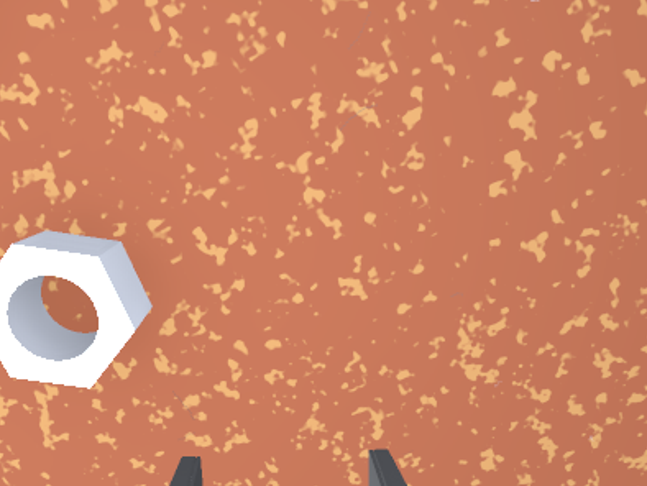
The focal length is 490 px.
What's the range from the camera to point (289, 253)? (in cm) 14.8 cm
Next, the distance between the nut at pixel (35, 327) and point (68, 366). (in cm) 1.8 cm
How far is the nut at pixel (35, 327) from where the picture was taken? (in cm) 13.4 cm
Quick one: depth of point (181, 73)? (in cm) 13.5 cm
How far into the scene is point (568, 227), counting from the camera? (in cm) 15.6 cm
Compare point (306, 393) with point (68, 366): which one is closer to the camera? point (68, 366)
